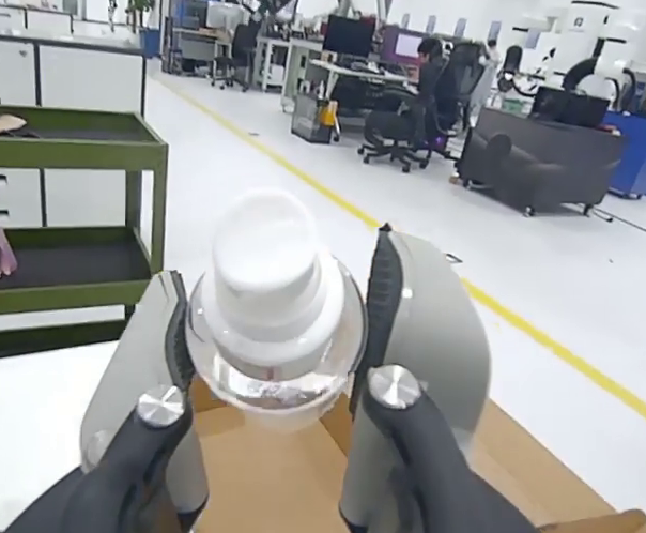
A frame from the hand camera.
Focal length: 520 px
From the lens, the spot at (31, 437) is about 0.54 m away.
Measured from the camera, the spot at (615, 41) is 3.25 m away.
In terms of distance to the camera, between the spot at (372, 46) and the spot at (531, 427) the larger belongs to the spot at (372, 46).
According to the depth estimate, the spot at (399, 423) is 0.08 m from the camera.
